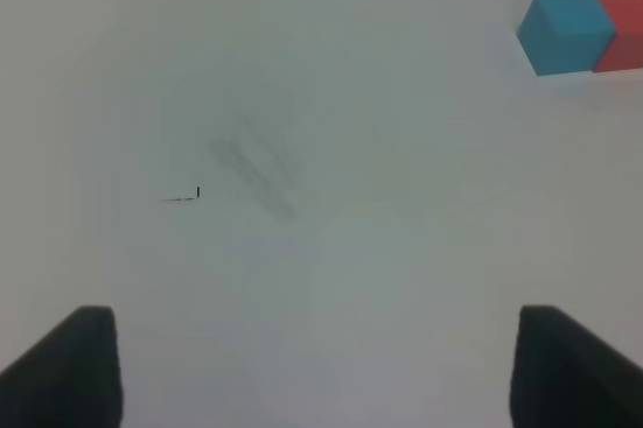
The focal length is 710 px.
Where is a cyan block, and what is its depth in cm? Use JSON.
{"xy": [566, 33], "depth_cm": 43.1}
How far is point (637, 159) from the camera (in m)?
0.422
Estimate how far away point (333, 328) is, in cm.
35.2
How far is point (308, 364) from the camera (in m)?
0.341
